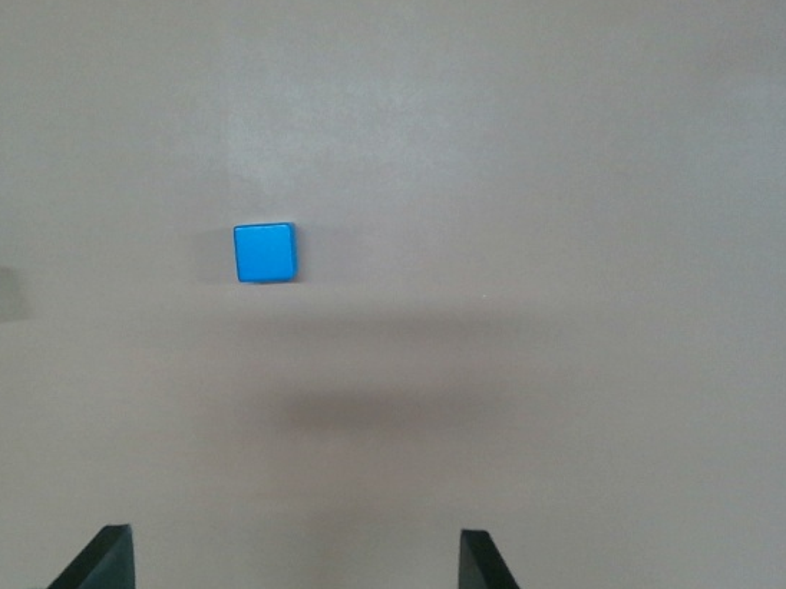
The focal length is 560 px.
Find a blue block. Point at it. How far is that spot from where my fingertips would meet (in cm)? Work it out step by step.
Where the fingertips would meet: pixel (301, 541), depth ≈ 16.4 cm
Blue block: pixel (266, 247), depth ≈ 49.0 cm
Forward = object depth − fingertip depth = 49.0 − 16.4 = 32.6 cm
Right of the fingertips ≈ -5.3 cm
Down from the fingertips ≈ -14.1 cm
Total distance = √(forward² + right² + down²) = √(32.6² + (-5.3)² + (-14.1)²) = 35.9 cm
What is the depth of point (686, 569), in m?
0.605
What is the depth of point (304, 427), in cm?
57.8
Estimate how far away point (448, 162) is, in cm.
51.6
